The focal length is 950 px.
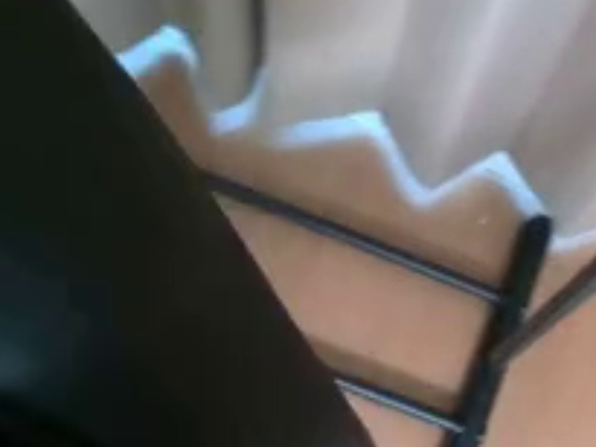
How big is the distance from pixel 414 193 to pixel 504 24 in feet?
1.359

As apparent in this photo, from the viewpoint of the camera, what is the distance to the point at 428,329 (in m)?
1.136

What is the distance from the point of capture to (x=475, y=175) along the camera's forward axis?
1.205m

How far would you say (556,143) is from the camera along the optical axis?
103.7 centimetres

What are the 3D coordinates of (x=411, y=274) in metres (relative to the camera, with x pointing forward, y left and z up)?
(1.161, -0.141, -0.061)

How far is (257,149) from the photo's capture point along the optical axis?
3.988 feet

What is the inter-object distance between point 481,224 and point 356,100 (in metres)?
0.222

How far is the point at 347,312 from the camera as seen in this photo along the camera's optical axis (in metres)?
1.141

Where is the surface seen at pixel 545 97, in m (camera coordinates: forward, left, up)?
(1.026, -0.273, 0.141)

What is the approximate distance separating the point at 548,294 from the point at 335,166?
1.019 ft

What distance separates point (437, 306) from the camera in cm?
114.5

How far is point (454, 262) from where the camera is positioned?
3.837 feet

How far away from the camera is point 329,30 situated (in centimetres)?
98.6

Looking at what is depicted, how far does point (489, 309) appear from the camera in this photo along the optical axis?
3.755ft

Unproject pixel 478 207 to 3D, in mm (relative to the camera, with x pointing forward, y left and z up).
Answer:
(1199, -232, 22)
